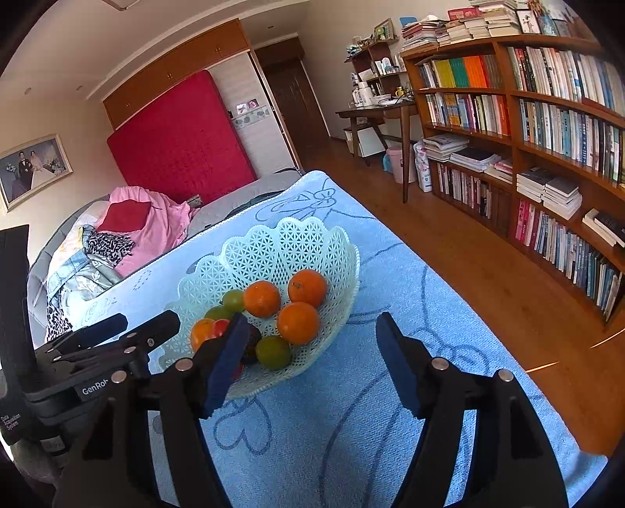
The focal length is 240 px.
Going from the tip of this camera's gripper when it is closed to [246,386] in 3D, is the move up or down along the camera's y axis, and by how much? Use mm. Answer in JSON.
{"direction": "down", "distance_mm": 53}

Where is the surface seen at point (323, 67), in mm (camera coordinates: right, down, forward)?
(232, -3212, 3157)

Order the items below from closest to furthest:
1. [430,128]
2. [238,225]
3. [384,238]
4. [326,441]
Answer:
[326,441]
[384,238]
[238,225]
[430,128]

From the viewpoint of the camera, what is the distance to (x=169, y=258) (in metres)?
0.50

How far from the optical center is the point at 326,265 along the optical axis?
0.812 feet

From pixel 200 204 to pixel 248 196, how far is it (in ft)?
4.44

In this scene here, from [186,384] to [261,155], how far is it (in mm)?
3414

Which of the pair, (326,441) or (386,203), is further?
(386,203)

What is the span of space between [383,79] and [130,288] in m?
2.31

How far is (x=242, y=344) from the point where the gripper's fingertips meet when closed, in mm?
41

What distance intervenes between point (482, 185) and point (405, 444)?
1532 mm

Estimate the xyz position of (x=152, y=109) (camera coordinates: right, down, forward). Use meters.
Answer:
(-2.082, -1.946, 2.232)

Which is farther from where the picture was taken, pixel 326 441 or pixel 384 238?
pixel 384 238

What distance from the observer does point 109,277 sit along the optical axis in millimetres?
910

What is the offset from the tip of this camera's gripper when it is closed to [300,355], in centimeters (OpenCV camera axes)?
(-0.8, 4.1, 4.7)

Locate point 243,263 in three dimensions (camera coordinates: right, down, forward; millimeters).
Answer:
(-85, 9, 301)

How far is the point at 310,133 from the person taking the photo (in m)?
4.84

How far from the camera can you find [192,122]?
242.2 cm

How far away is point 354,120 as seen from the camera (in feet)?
7.64

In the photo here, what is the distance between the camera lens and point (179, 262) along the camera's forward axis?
45.4 centimetres

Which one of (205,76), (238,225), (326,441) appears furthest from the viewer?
(205,76)

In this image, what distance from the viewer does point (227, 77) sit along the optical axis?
2441 mm

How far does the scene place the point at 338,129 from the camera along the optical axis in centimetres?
417.7

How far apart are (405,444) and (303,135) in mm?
5476

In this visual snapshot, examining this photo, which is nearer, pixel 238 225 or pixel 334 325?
pixel 334 325

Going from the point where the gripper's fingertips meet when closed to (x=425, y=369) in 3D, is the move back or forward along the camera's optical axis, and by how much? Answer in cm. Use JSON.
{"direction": "back", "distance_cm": 5.8}

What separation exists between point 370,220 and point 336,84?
12.658ft
